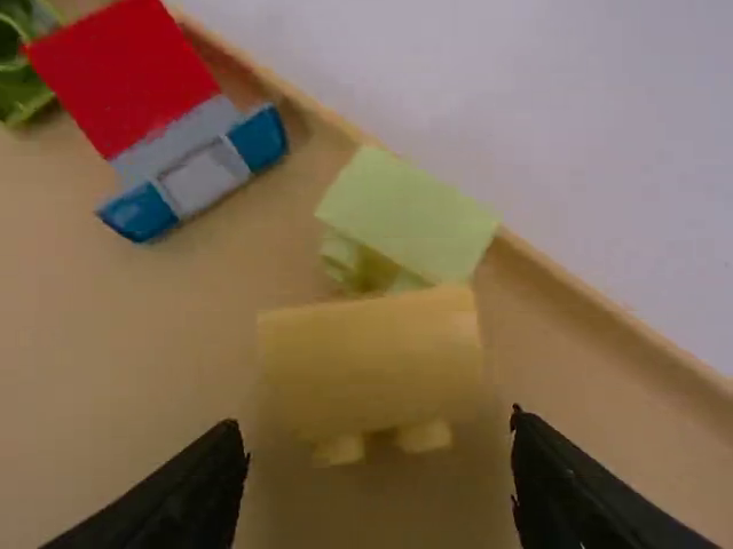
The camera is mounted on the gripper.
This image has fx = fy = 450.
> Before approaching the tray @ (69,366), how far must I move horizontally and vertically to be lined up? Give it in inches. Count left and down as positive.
[3.0, -0.2]
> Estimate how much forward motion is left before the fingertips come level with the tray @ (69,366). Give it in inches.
0.7
